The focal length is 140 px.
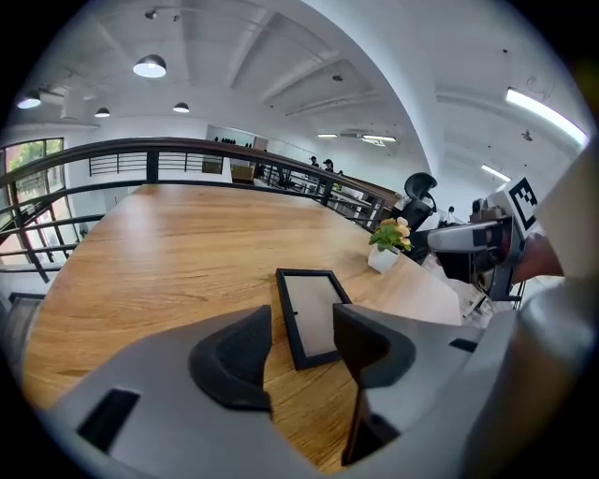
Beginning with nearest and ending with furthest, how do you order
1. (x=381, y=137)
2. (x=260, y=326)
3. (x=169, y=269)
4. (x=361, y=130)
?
1. (x=260, y=326)
2. (x=169, y=269)
3. (x=381, y=137)
4. (x=361, y=130)

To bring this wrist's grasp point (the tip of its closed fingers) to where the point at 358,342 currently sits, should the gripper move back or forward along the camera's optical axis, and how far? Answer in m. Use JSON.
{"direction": "back", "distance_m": 0.048}

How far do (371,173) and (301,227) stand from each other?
5603mm

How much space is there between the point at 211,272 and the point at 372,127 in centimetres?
575.1

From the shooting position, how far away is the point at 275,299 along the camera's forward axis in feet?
0.631

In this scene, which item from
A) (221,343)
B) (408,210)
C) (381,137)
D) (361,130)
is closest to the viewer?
(221,343)

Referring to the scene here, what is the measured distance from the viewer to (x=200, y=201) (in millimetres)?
420

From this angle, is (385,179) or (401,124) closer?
(401,124)

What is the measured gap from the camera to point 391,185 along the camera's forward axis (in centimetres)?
435.3

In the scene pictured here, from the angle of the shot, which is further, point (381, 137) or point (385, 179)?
point (385, 179)

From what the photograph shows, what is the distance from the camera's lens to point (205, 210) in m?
0.373

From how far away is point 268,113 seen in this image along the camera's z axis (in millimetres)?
4281

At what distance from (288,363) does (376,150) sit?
6.094 m

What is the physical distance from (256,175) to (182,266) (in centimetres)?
623.9

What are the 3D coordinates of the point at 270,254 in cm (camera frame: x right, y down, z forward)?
(-6.2, 3.2, 28.6)

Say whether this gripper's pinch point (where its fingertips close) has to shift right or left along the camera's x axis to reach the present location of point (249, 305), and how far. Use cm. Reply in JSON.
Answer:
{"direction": "left", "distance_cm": 7.5}

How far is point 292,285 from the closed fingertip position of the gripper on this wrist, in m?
0.112

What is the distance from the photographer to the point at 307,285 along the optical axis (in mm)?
227

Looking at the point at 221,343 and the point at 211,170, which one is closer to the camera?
the point at 221,343

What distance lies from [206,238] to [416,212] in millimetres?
887

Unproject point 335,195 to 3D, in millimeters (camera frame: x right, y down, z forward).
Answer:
(722, -881, 2739)

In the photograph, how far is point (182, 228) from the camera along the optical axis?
0.264 m

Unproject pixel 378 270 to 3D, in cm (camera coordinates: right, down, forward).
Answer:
(21.3, 8.8, 34.8)

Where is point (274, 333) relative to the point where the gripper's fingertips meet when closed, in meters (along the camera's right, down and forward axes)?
(-0.038, 0.060, 0.038)

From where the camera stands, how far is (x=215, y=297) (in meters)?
0.163

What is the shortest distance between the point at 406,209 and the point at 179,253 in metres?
0.850

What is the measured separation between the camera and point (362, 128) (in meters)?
3.952
